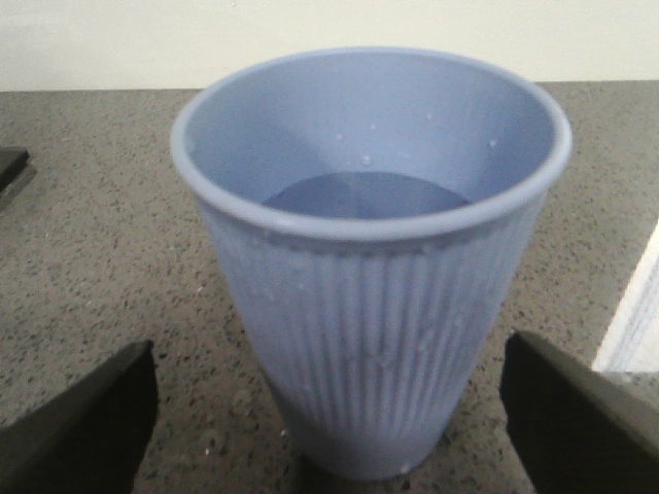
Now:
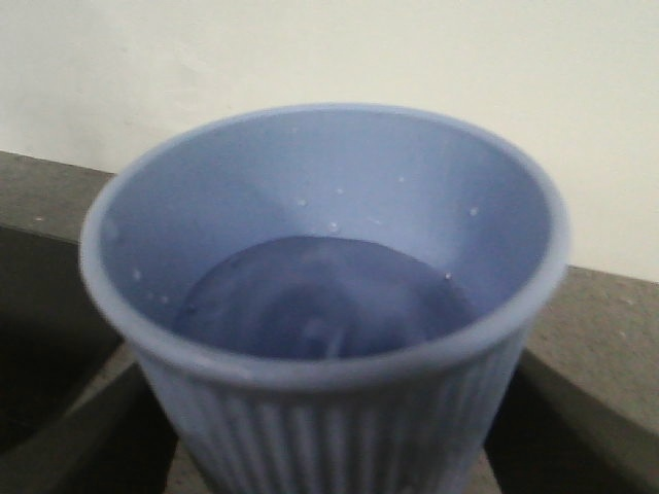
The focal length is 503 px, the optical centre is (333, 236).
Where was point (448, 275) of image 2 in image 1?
moved
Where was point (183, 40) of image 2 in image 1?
out of view
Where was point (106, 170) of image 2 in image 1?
out of view
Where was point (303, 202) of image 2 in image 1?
moved
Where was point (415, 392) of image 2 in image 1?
on the gripper
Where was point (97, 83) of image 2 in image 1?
out of view
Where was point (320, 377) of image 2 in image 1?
moved
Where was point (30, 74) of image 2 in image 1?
out of view
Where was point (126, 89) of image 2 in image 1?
out of view
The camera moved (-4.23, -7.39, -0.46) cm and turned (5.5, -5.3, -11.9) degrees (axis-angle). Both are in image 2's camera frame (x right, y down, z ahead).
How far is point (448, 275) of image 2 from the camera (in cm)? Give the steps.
In image 1: it moved, so can't triangulate
Depth by eye ≈ 12.4 cm
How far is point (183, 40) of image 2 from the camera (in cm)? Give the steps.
In image 1: out of view, so can't triangulate
Depth by eye ≈ 36.9 cm
